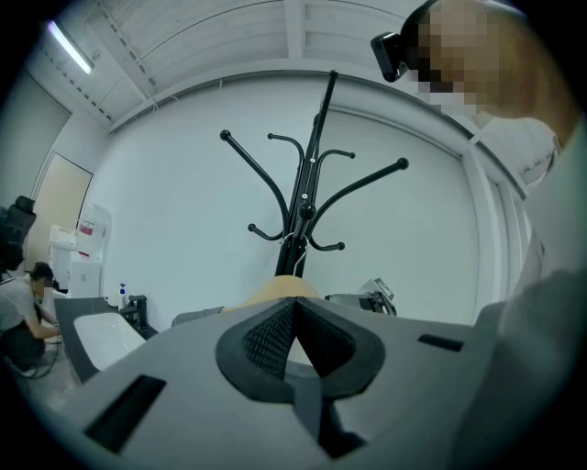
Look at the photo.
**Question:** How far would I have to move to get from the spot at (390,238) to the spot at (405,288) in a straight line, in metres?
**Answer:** 0.313 metres

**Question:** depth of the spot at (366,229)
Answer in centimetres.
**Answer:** 72.0 centimetres

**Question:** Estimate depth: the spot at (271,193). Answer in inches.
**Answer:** 23.4 inches

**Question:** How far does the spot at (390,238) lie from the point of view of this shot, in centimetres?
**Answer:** 70.2 centimetres

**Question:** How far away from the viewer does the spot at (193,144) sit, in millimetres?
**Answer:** 712 millimetres

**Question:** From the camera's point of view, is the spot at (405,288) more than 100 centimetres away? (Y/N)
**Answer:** N

